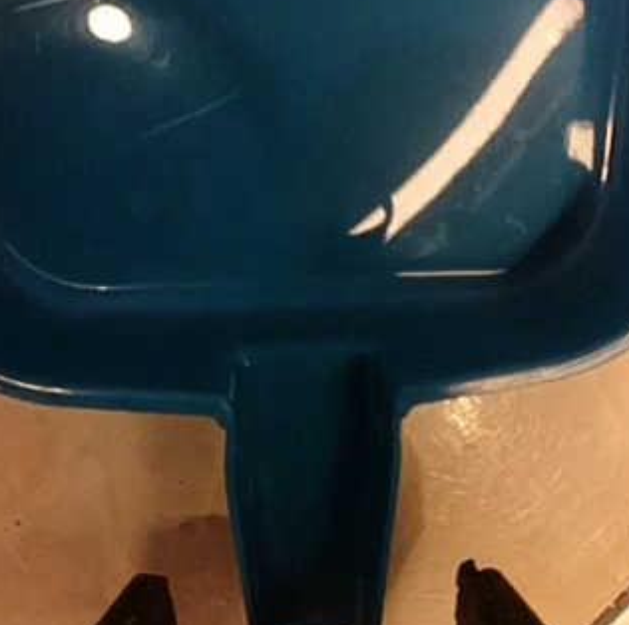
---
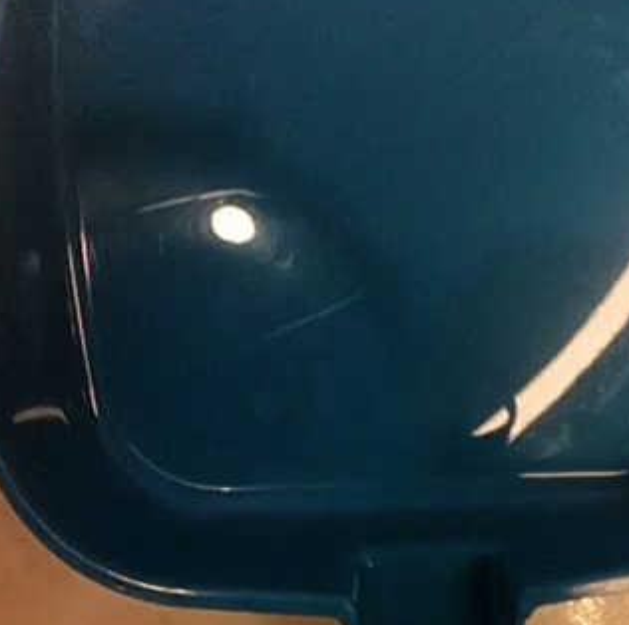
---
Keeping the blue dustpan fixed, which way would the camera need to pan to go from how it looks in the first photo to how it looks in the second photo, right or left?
Left

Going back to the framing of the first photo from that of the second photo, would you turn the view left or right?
Right

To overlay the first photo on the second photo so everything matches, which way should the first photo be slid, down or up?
Down

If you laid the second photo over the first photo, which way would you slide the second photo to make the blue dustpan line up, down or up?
Up

